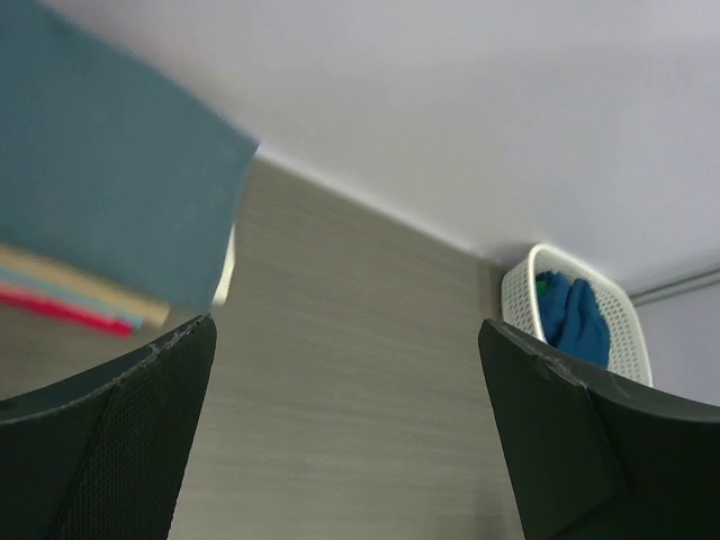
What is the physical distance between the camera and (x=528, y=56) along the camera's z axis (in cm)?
47.7

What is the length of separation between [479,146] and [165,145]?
39.5 cm

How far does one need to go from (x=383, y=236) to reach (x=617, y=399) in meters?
0.613

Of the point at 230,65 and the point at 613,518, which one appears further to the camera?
the point at 230,65

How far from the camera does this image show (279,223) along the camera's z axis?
583 mm

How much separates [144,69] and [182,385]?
0.384m

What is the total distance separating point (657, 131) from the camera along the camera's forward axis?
1.833ft

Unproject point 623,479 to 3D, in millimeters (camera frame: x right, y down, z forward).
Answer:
(43, 34, 72)

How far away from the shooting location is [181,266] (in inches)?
14.43

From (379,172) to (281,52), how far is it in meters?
0.220

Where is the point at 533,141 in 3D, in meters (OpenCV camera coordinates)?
(0.228, -0.174, 0.581)

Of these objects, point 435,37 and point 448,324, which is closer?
point 435,37

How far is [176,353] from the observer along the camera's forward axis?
11.5 centimetres

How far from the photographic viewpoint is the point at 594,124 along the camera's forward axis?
0.553 m

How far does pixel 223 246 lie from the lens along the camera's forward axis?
39.0 centimetres

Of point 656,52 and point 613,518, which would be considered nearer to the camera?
point 613,518

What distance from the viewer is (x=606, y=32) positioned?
45.1cm

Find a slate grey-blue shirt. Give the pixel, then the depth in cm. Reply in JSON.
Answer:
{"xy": [101, 203], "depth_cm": 34.7}
